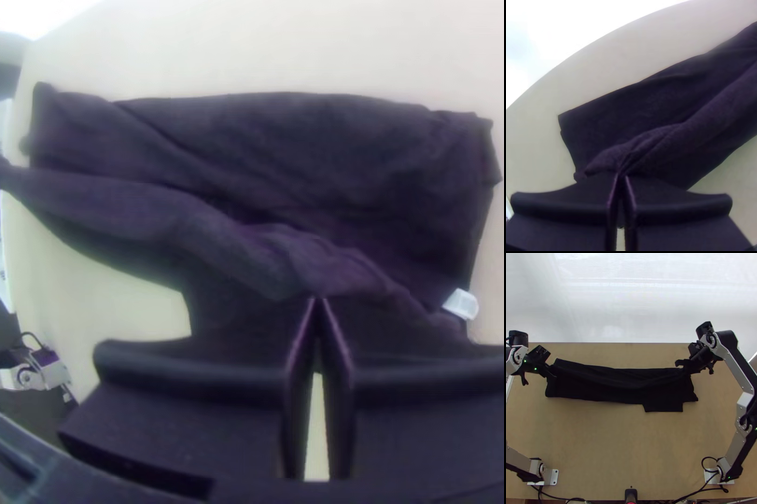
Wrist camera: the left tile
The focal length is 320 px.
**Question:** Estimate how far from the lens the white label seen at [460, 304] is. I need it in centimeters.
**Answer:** 17.6

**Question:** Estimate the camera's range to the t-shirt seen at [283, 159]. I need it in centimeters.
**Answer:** 20.4

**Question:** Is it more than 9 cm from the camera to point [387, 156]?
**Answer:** yes

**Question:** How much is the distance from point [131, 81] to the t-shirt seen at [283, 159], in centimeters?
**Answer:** 25.0

